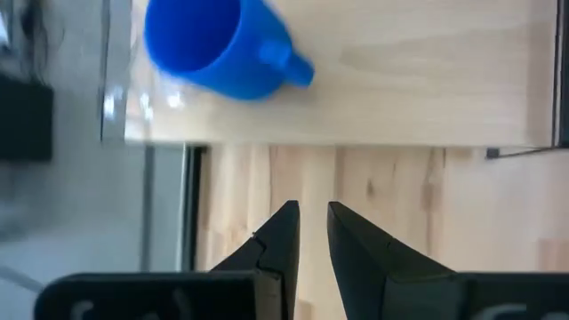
* **deeper object, the spot at pixel <460, 13> vs the spot at pixel <136, 141>:** The spot at pixel <136, 141>.
* **the spot at pixel <68, 244> behind the spot at pixel <111, 28> (depth):** 171 centimeters.
* **the spot at pixel <460, 13> / the spot at pixel <136, 141> distance:** 34 centimeters.
* **nearest pick (the spot at pixel <86, 66>, the spot at pixel <35, 18>):** The spot at pixel <86, 66>.
* **the spot at pixel <155, 183> depth (from camera):** 171 centimeters.
